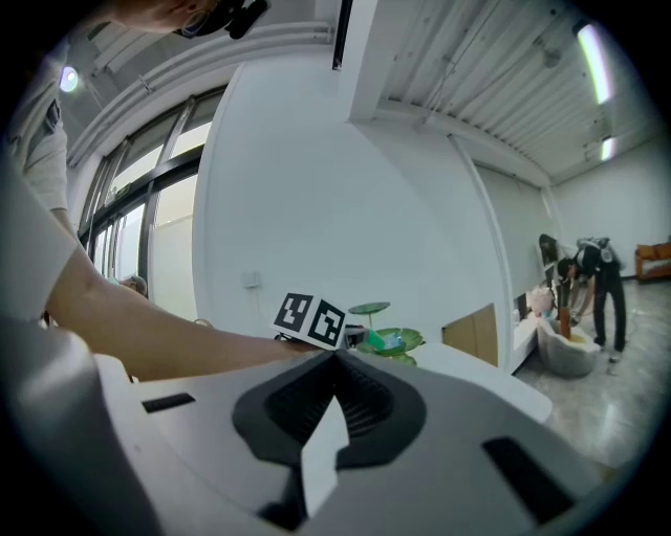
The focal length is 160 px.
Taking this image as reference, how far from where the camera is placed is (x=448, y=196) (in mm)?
1054

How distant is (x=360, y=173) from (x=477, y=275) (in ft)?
3.855

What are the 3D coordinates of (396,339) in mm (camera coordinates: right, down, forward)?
(172, 206, 426)

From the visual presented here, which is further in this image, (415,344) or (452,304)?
(452,304)

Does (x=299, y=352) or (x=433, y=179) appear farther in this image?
(x=433, y=179)

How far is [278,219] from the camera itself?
85.0 cm

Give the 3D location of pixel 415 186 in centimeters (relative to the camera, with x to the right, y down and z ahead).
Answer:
(56.5, -60.4, 101.0)

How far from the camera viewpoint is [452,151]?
46.14 inches

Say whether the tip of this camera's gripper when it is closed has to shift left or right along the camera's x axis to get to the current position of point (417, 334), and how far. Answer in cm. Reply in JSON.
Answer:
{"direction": "right", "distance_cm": 25.2}

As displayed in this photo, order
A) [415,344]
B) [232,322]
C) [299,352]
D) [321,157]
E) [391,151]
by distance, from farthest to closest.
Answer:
[391,151] > [321,157] > [232,322] > [415,344] > [299,352]

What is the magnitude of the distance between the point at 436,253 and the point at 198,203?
5.269ft

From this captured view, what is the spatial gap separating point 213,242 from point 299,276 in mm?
567

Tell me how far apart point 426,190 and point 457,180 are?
0.467 metres

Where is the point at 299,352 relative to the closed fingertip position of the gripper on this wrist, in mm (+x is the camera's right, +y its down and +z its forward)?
(-41, 49, 72)

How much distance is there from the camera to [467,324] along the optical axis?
91.5 cm

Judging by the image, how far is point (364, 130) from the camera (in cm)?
102.0

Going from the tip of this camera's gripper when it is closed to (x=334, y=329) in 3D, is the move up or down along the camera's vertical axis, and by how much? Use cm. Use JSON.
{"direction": "down", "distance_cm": 3.0}

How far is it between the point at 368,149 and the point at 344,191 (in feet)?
1.481

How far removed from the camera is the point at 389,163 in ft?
3.291

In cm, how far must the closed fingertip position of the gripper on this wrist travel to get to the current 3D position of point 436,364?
62.8

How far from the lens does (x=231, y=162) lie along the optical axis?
33.52 inches

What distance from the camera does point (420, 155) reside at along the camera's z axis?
1070mm

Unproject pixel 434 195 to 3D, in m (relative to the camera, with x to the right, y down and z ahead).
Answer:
(0.733, -0.566, 1.030)

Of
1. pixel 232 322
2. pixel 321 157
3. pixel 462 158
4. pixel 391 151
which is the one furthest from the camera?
pixel 462 158

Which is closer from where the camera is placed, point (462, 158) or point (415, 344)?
point (415, 344)

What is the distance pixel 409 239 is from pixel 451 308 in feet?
1.846

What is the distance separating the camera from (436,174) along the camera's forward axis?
3.502ft
